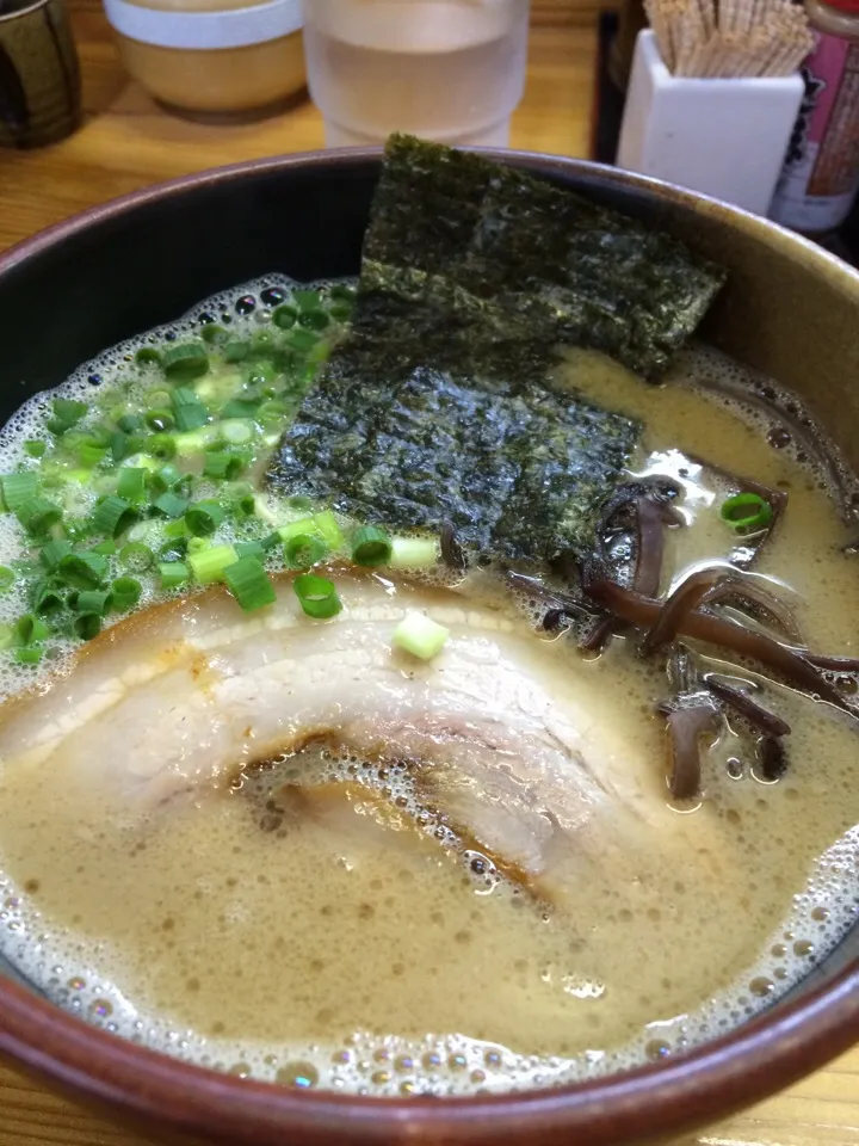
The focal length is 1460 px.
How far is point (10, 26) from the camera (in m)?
0.406
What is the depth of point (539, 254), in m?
0.347
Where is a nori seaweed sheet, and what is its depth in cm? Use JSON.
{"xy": [487, 358], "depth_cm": 35.2}
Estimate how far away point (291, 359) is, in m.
0.359
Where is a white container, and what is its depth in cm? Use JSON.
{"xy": [708, 129], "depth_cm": 38.0}
